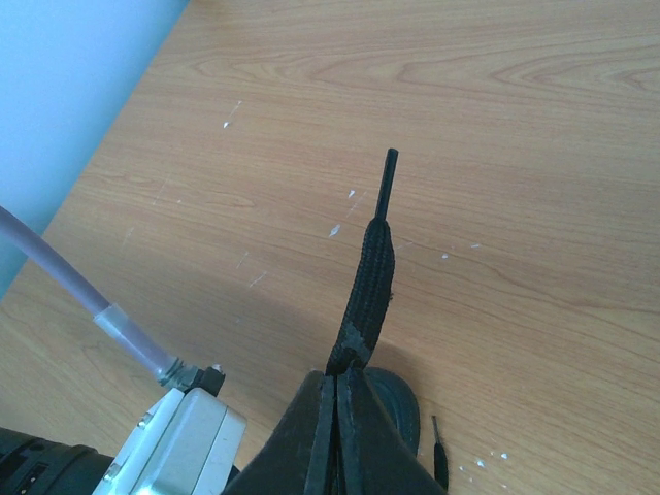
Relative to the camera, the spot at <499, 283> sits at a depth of 11.6 inches.
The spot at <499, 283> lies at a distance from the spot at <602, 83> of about 7.3 inches.
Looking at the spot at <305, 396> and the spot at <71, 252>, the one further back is the spot at <71, 252>.
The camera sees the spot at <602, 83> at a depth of 12.6 inches.
